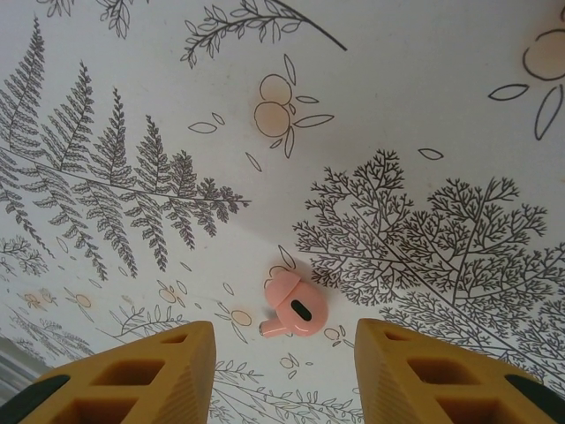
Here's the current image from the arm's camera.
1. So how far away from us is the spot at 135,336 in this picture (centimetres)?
16.8 centimetres
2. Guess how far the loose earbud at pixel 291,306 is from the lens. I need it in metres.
0.107 metres
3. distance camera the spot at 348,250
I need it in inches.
4.1 inches
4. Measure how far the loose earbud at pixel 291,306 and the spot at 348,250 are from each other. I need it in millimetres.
25 millimetres
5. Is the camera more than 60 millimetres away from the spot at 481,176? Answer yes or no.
Yes
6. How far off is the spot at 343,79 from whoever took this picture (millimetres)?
82 millimetres
